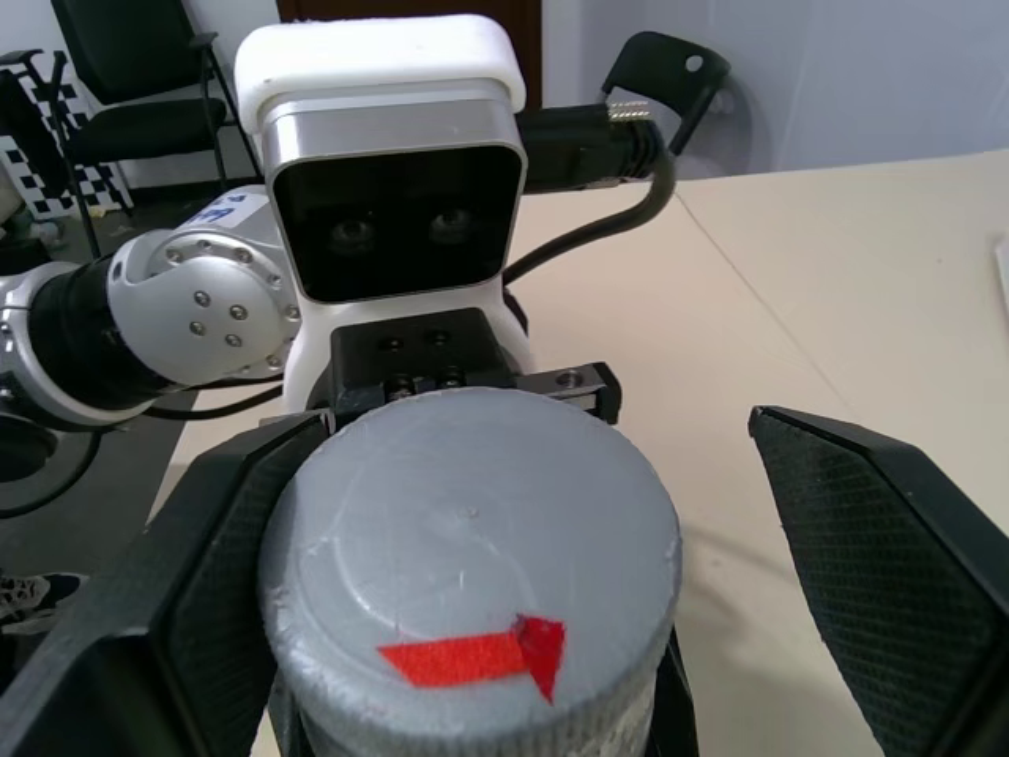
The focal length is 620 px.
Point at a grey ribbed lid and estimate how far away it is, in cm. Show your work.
Pixel: (464, 511)
Endpoints: (260, 572), (678, 572)
Span in pixels = 678 - 260 = 418 px
Actual span: about 4.4 cm
Depth = focal length * actual span / span in pixels = 620 * 4.4 / 418 = 6.5 cm
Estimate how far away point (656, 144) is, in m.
0.13
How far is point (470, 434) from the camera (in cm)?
7.8
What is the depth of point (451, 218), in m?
0.12
